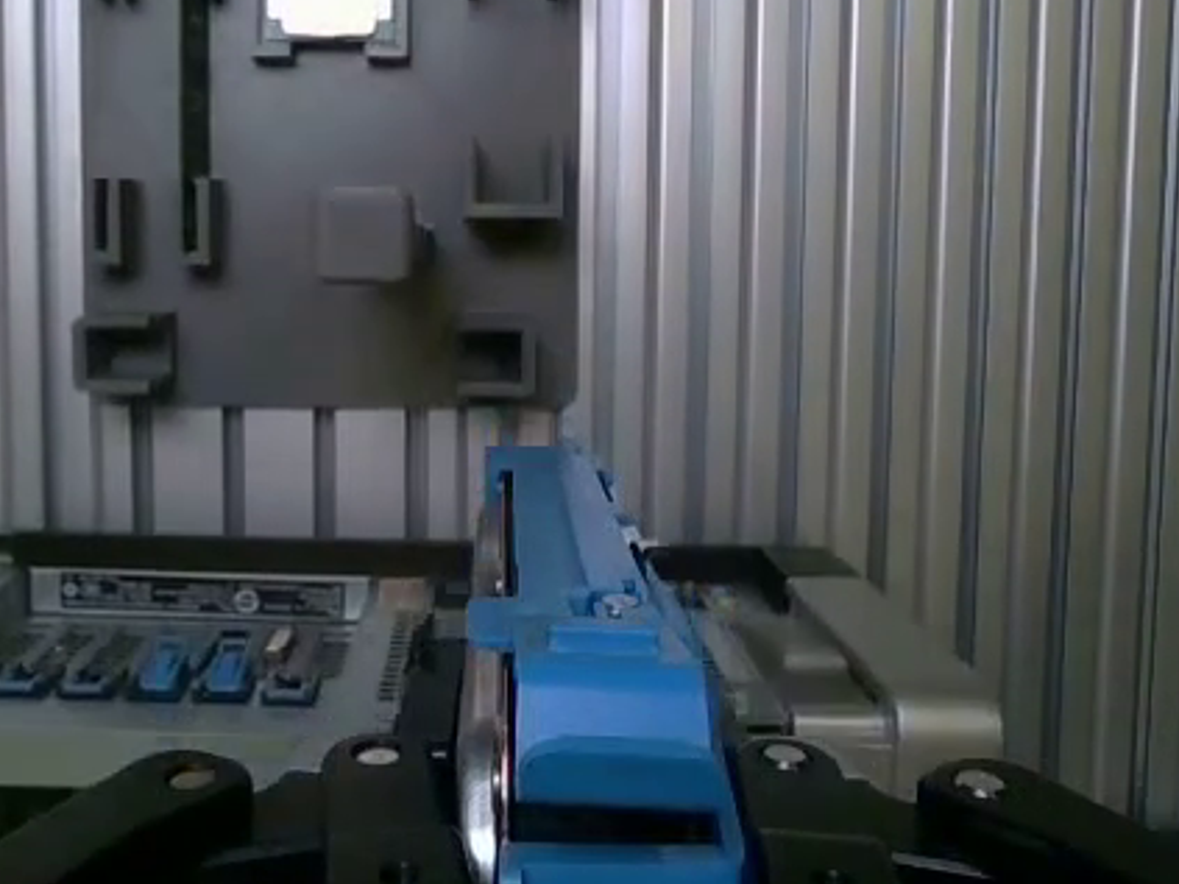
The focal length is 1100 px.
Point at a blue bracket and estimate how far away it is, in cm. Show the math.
Position in the image: (620, 709)
Edge pixels: (513, 718), (718, 698)
Size in pixels = √((718 − 513)² + (718 − 698)²) = 206 px
Actual size ≈ 1.9 cm
Depth = focal length × actual size / size in pixels = 1100 × 1.9 / 206 = 10.1 cm
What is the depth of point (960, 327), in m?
0.46
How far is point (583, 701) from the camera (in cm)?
10.0
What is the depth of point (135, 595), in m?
0.45
